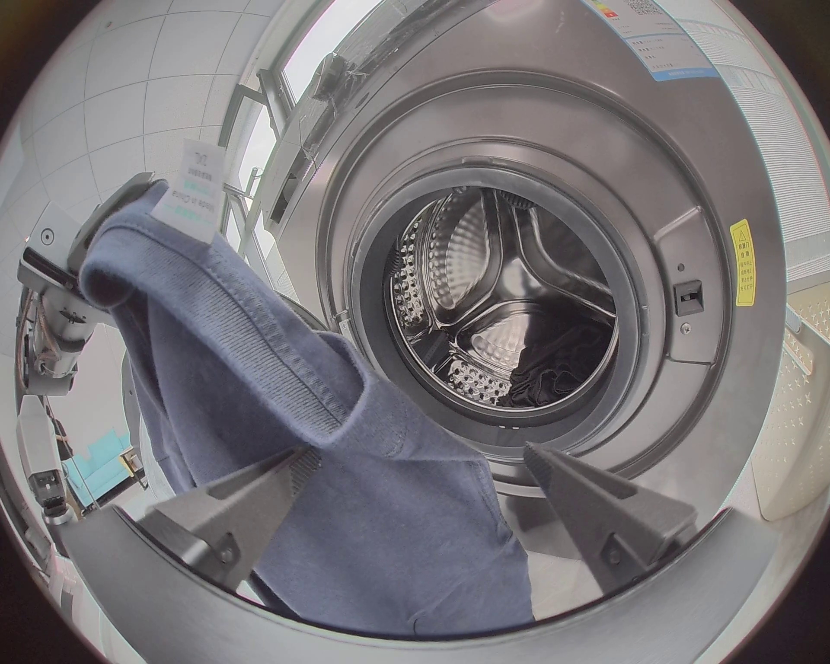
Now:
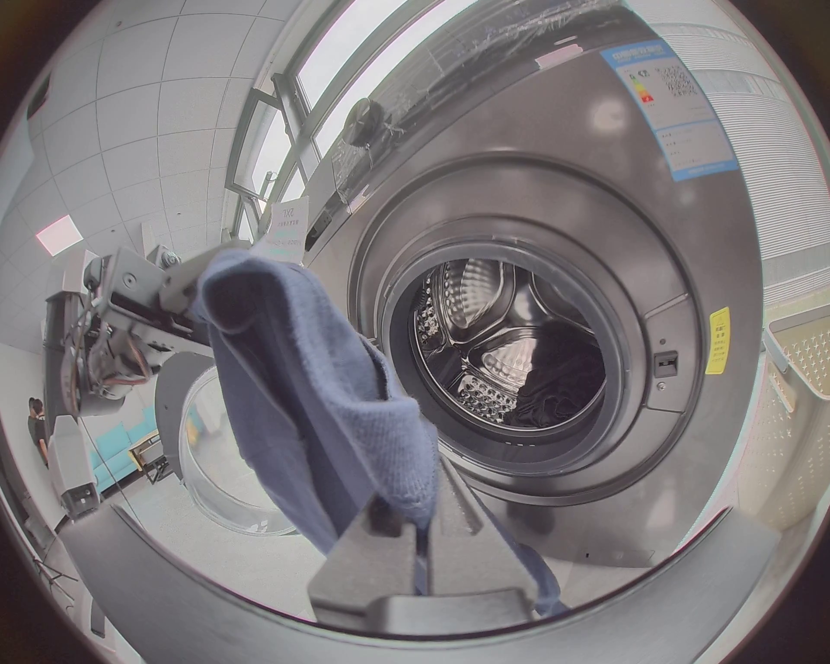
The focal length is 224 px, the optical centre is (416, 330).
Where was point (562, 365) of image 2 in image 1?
[558, 338]
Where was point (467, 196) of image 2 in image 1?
[435, 125]
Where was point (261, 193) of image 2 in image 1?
[247, 191]
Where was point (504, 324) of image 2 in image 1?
[493, 301]
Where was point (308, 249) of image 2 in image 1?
[277, 220]
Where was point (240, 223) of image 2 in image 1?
[227, 222]
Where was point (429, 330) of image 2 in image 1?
[413, 311]
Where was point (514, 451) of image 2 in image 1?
[509, 434]
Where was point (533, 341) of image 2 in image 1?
[526, 317]
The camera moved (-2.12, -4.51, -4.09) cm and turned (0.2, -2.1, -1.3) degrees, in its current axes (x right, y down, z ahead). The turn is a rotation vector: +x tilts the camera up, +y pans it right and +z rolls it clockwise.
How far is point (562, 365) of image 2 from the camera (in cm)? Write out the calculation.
In image 1: (558, 338)
Lens distortion: too large to triangulate
Depth by eye ≈ 38.0 cm
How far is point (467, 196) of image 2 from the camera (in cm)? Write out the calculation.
In image 1: (435, 125)
Lens distortion: too large to triangulate
Depth by eye ≈ 18.3 cm
